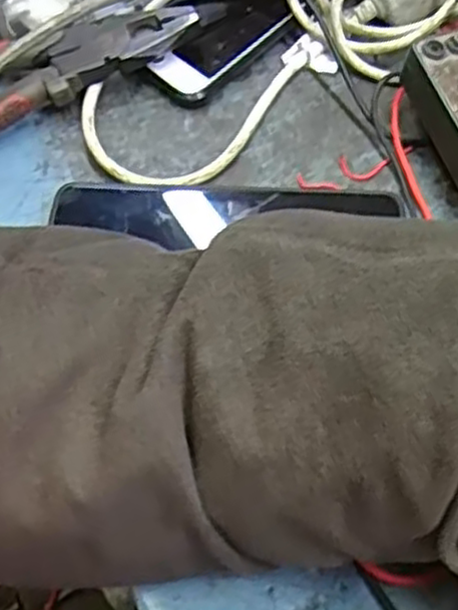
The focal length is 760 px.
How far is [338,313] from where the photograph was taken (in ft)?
0.671

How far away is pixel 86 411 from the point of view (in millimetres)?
231

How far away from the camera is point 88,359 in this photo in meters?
0.230

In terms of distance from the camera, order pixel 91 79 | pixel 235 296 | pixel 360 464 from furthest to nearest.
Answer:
pixel 91 79, pixel 235 296, pixel 360 464

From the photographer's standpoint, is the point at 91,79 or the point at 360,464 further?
the point at 91,79

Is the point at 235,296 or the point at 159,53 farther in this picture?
the point at 159,53

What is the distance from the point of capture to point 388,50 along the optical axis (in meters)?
0.402

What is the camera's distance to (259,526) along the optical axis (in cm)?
22.6

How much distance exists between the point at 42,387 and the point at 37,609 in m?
0.908

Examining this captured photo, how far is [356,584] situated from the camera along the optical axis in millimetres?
290

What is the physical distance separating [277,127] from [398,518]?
23.5cm

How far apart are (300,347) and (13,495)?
9.5cm

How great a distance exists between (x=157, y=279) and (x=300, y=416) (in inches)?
2.46

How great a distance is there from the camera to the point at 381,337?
19.5 cm

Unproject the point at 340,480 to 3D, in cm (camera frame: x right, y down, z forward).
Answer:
(3.0, 4.6, 20.6)

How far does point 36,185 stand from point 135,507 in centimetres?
19.6

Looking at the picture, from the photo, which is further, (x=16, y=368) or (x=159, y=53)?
(x=159, y=53)

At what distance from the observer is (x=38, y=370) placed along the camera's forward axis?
228 mm

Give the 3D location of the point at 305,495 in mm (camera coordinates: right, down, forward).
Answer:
(21, 50, 212)

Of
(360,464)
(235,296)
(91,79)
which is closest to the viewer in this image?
(360,464)

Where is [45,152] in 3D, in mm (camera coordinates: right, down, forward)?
(-91, -76, 382)

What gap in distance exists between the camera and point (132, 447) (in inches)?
8.58

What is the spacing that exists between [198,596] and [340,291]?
13.9 cm
